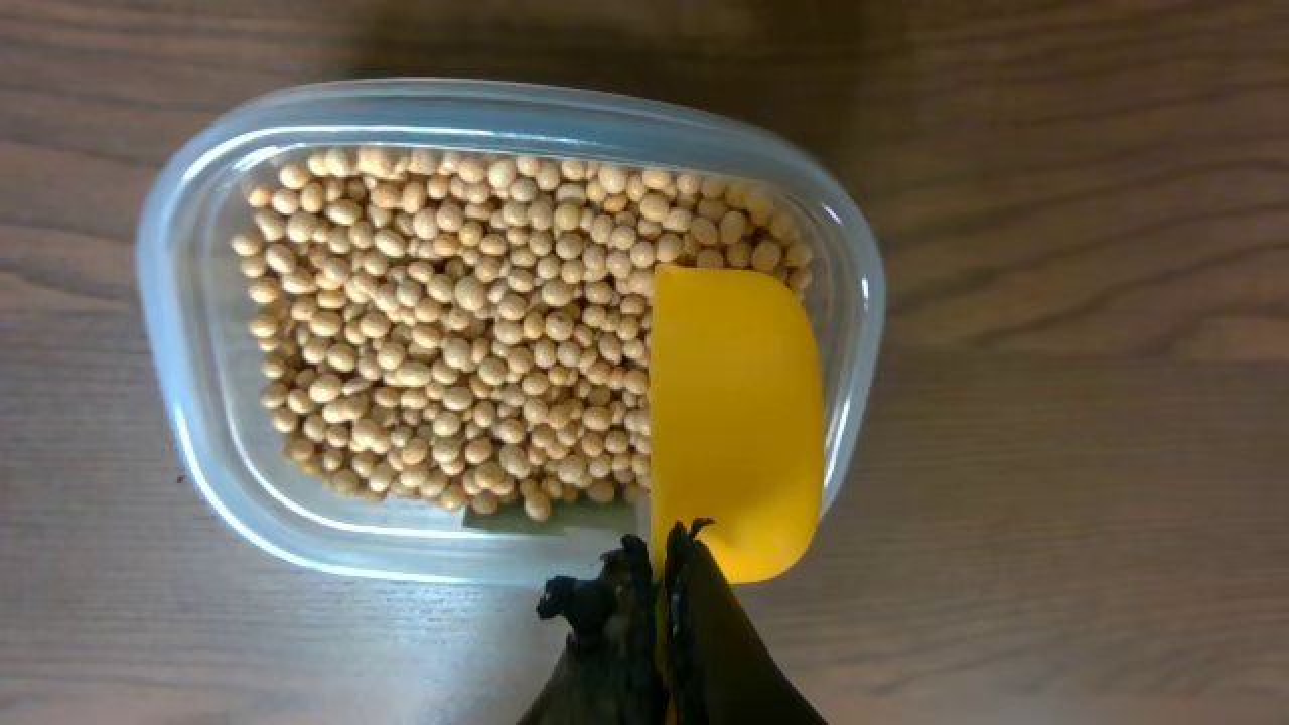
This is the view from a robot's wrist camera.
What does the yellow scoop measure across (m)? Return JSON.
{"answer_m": 0.031}
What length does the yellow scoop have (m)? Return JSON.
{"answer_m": 0.057}
